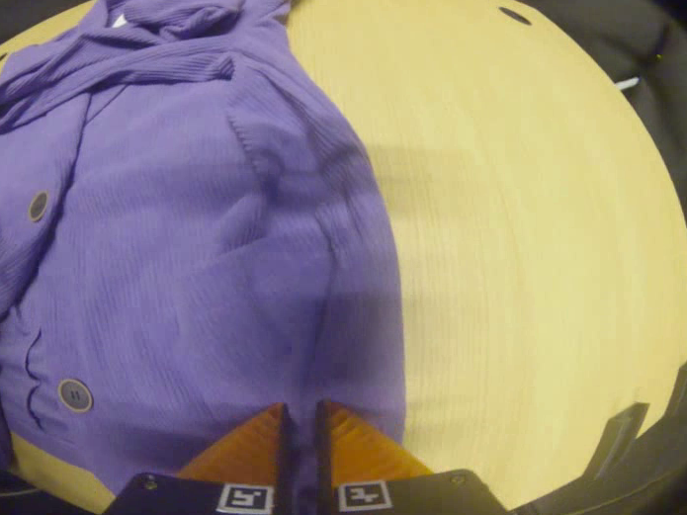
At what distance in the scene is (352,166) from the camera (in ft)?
0.475

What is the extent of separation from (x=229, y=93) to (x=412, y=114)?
0.112 m

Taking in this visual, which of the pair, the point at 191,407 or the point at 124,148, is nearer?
the point at 191,407

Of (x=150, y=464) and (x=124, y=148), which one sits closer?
(x=150, y=464)

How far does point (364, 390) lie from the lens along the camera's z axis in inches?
5.09

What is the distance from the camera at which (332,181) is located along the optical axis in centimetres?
14.7

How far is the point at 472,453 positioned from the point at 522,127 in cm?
24.5

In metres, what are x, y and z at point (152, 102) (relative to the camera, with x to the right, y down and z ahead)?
(-0.118, -0.115, 0.153)

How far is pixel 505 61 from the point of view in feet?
0.715

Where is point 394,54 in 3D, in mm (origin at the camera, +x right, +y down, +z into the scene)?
(46, -175, 195)

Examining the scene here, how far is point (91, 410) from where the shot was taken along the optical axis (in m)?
0.102

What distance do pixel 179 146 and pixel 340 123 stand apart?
0.087m

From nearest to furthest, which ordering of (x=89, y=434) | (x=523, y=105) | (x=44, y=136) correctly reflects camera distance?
(x=89, y=434) → (x=44, y=136) → (x=523, y=105)

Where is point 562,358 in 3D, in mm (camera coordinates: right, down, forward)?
(139, 68, 152)

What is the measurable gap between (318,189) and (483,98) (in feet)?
0.533

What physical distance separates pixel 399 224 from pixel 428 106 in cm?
10.2

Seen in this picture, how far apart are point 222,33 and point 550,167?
25.6 centimetres

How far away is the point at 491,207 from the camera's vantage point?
169 mm

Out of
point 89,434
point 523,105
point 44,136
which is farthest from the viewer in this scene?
point 523,105

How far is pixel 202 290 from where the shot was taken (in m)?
0.126

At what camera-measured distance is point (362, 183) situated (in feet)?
0.476

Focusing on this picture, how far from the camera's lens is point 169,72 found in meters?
0.152

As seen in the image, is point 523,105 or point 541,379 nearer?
point 541,379
